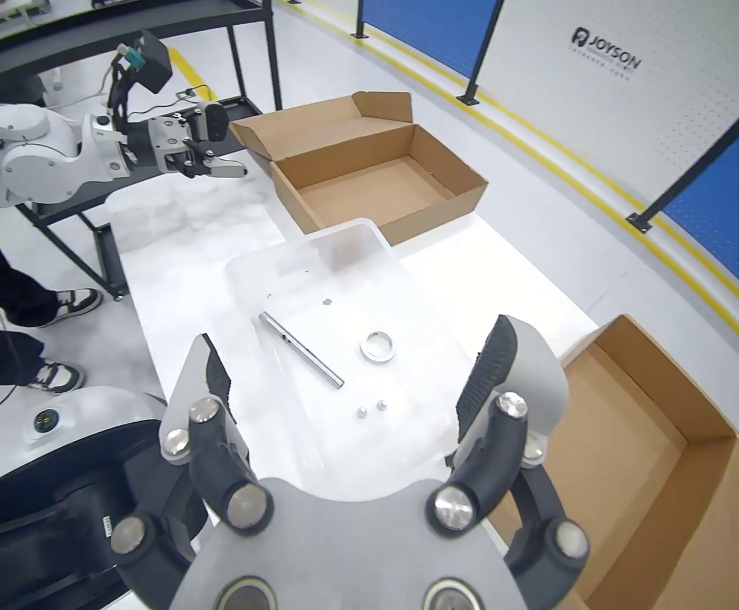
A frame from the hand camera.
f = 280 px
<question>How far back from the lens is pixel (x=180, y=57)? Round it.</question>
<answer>About 86 inches.</answer>
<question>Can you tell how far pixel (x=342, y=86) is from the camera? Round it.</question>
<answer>About 78 inches.</answer>
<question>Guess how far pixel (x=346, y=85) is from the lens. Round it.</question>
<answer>About 79 inches.</answer>
